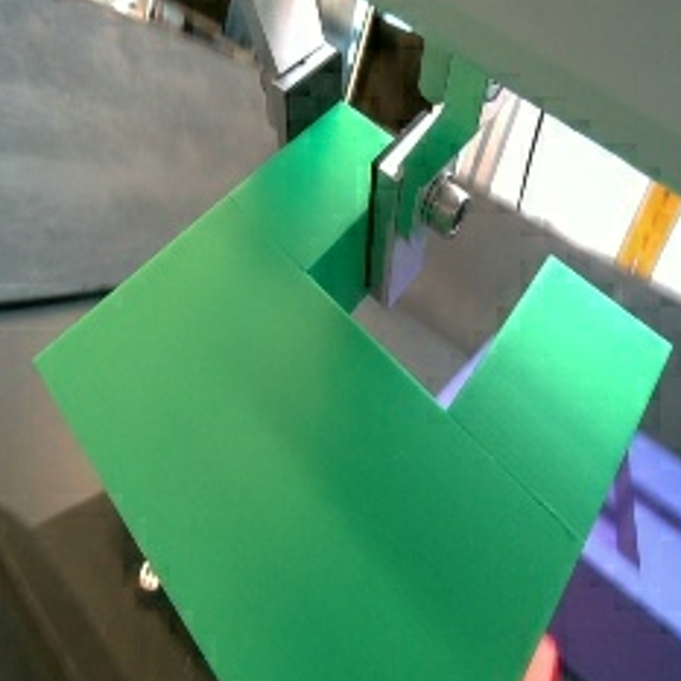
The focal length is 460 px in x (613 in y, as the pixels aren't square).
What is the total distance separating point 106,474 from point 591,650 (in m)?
0.263

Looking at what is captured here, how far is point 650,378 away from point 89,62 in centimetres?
43.6

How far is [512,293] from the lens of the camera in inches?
21.66

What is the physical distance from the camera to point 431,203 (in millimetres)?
116

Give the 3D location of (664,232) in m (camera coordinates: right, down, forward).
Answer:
(0.362, -0.091, 0.515)

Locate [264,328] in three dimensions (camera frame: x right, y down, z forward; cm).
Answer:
(-1.7, -0.2, 10.3)

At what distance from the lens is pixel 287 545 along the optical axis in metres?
0.085

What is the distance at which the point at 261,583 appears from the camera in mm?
83

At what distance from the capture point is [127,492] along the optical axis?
0.292 feet

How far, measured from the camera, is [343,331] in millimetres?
103

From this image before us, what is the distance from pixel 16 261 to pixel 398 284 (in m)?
0.286

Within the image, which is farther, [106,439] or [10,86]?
[10,86]

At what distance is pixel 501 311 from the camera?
0.558m

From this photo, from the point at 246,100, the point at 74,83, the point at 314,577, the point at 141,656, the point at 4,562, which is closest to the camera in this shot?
the point at 314,577

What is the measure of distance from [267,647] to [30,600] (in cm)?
10.4

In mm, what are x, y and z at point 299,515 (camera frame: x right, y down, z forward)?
(-8, 25, 87)

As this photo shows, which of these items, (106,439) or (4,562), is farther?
(4,562)

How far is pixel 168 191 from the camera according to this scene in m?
0.418

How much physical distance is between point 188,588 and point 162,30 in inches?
19.26

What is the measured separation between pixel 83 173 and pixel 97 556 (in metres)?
0.253

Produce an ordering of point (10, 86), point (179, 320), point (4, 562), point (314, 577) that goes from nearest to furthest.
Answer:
1. point (314, 577)
2. point (179, 320)
3. point (4, 562)
4. point (10, 86)

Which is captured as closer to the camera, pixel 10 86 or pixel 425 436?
pixel 425 436

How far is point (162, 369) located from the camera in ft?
0.326
